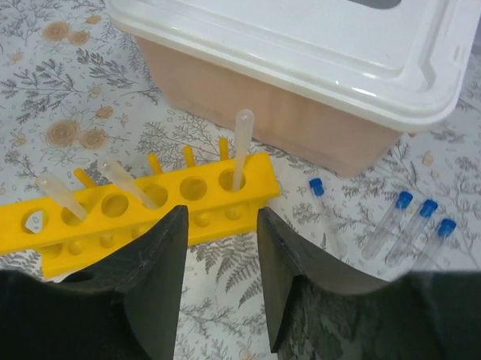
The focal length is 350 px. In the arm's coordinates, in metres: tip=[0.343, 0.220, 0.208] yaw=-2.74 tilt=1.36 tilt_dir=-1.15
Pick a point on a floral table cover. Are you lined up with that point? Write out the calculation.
Floral table cover: pixel (19, 85)
Spot straight below the gripper: (237, 289)
Gap right in the picture ≈ -0.283 m
Gap up in the picture ≈ 0.259 m
Picture right, in the arm's axes = (cos(yaw), sin(yaw)) = (cos(-2.74), sin(-2.74)) = (-0.920, -0.391)
Picture up, in the arm's axes = (-sin(yaw), cos(yaw)) = (0.391, -0.920)
Move = gap right × picture right + gap up × picture up = -0.283 × (-0.920, -0.391) + 0.259 × (0.391, -0.920) = (0.362, -0.128) m
New position = tip + move = (0.343, 0.220) + (0.362, -0.128) = (0.705, 0.092) m
Length of the move = √(0.362² + (-0.128)²) = 0.384 m
Lined up (within 0.02 m)? 0.384 ≥ 0.02, so no
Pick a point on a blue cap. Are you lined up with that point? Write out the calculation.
Blue cap: pixel (316, 183)
Spot straight below the gripper: (237, 289)
Gap right in the picture ≈ 0.085 m
Gap up in the picture ≈ 0.105 m
Picture right, in the arm's axes = (cos(yaw), sin(yaw)) = (cos(-2.74), sin(-2.74)) = (-0.920, -0.391)
Picture up, in the arm's axes = (-sin(yaw), cos(yaw)) = (0.391, -0.920)
Move = gap right × picture right + gap up × picture up = 0.085 × (-0.920, -0.391) + 0.105 × (0.391, -0.920) = (-0.037, -0.130) m
New position = tip + move = (0.343, 0.220) + (-0.037, -0.130) = (0.306, 0.090) m
Length of the move = √((-0.037)² + (-0.130)²) = 0.135 m
Lined up (within 0.02 m)? 0.135 ≥ 0.02, so no
